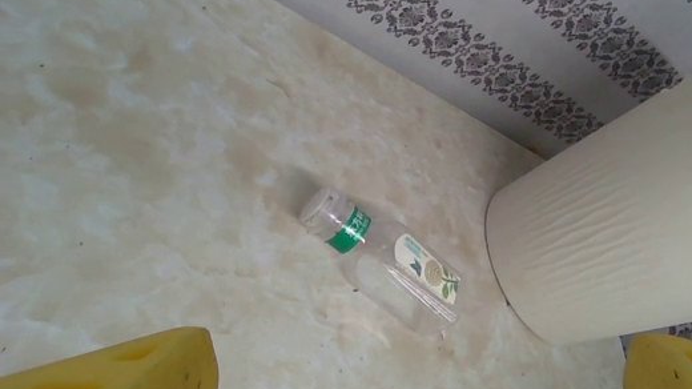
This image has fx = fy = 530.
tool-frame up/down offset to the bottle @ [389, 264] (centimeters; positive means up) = -19.6
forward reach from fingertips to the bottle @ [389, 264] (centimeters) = 29.0
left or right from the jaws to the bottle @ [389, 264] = left
